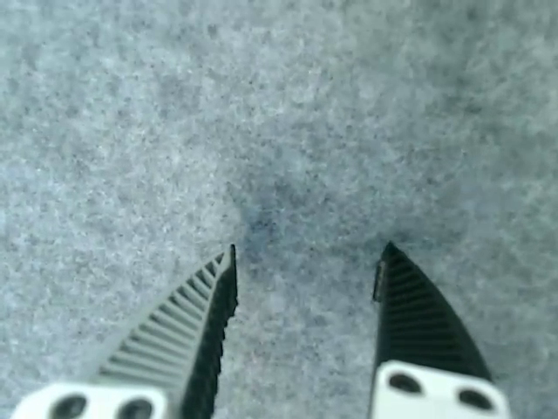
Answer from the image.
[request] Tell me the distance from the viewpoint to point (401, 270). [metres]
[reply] about 0.107 metres
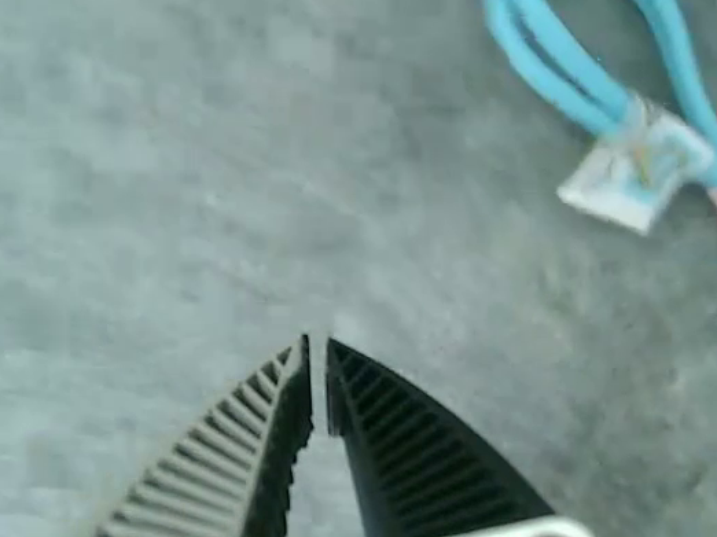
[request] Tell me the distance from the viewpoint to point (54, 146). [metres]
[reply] about 0.167 metres
